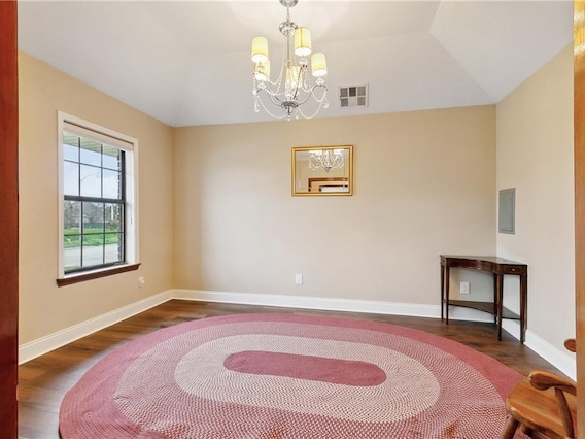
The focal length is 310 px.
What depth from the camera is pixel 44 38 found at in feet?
8.32

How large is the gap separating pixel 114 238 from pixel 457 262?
393 cm

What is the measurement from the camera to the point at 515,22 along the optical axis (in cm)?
244

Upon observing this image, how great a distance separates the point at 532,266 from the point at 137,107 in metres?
4.57

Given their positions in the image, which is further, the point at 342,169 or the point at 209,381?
the point at 342,169

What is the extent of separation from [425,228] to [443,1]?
230cm

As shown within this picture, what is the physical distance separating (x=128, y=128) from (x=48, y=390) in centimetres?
276

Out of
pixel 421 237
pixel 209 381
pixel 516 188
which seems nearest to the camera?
pixel 209 381

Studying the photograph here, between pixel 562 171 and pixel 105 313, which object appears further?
pixel 105 313

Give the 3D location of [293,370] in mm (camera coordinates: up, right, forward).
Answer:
(-1135, 4, 2344)

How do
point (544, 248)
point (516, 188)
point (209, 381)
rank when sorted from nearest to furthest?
point (209, 381)
point (544, 248)
point (516, 188)

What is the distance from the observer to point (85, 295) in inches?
125

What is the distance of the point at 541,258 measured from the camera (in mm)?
2741

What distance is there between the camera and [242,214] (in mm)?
4324

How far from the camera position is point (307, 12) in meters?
2.65

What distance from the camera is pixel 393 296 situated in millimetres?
3885

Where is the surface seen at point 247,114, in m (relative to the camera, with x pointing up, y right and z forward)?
(1.39, -0.59, 4.13)

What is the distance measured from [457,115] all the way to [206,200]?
342 centimetres

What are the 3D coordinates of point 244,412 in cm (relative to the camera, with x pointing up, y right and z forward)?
(-115, -28, 185)

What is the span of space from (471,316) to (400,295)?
0.80 meters

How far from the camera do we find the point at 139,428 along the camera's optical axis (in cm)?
172

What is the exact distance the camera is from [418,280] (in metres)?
3.81
